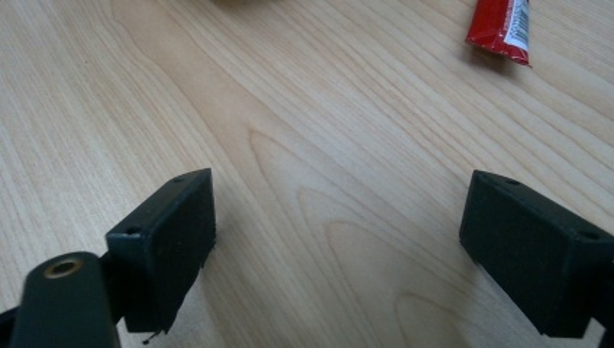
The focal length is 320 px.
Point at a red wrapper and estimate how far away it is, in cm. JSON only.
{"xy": [501, 25], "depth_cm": 12.7}
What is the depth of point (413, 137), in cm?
11.9
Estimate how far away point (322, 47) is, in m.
0.141
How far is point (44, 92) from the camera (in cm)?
13.0
